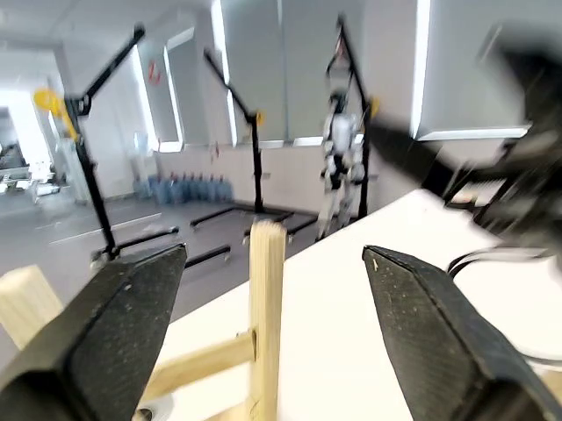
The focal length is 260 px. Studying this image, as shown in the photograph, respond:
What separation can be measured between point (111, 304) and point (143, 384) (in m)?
0.026

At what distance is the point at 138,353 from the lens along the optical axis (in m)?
0.068

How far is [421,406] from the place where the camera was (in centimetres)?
6.3

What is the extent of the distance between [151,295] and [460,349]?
2.94 inches

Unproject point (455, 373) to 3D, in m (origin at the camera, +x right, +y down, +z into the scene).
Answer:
(0.035, 0.029, 0.053)

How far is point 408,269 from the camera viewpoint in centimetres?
7.1

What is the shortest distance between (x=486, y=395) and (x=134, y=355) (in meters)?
0.075

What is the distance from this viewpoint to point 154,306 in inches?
2.99

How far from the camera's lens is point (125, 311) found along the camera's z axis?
0.063 m

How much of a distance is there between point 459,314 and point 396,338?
23 mm

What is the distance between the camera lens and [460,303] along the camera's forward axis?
0.198 feet

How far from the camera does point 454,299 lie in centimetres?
6.1

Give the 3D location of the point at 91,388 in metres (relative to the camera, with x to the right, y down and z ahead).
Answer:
(-0.037, 0.031, 0.052)

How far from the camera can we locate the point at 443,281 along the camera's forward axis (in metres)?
0.066

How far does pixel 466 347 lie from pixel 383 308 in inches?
1.31

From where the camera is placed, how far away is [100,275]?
65mm

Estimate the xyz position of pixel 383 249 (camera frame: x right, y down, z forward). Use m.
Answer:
(0.035, 0.007, 0.091)
